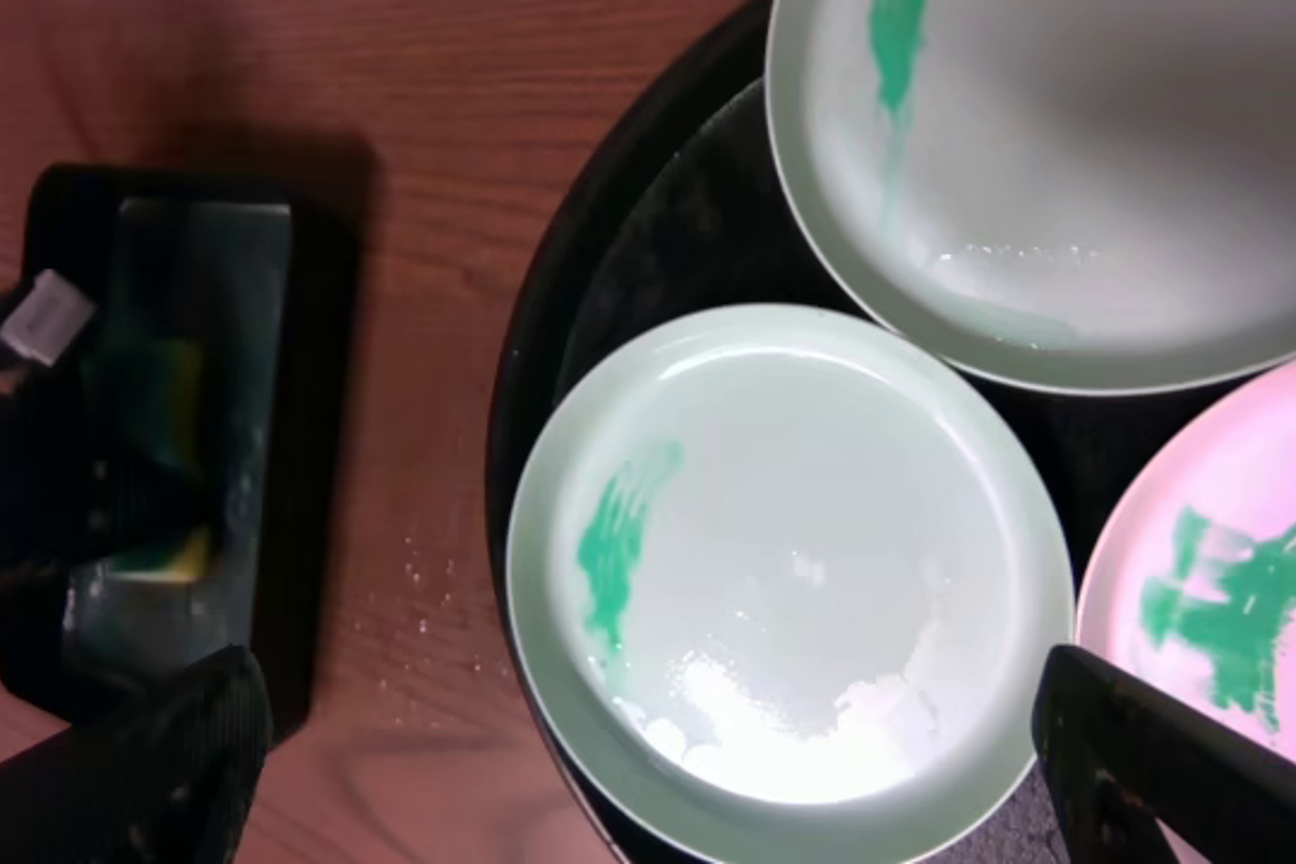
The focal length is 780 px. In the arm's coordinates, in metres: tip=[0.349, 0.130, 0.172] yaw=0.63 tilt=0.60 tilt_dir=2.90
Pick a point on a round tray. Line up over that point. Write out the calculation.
Round tray: at (562, 289)
Where the gripper would land: (856, 544)
Error right in the picture ≈ -0.103 m
Error up in the picture ≈ 0.089 m
Picture right, in the arm's axes = (cos(yaw), sin(yaw)) = (cos(0.63), sin(0.63)) = (0.808, 0.589)
Picture up, in the arm's axes = (-sin(yaw), cos(yaw)) = (-0.589, 0.808)
Move = error right · picture right + error up · picture up = -0.103 · (0.808, 0.589) + 0.089 · (-0.589, 0.808) = (-0.136, 0.011) m
Goal = tip + move = (0.349, 0.130) + (-0.136, 0.011) = (0.213, 0.141) m
Length of the move = √((-0.136)² + 0.011²) = 0.136 m
Already lined up (within 0.02 m)? 0.136 ≥ 0.02, so no
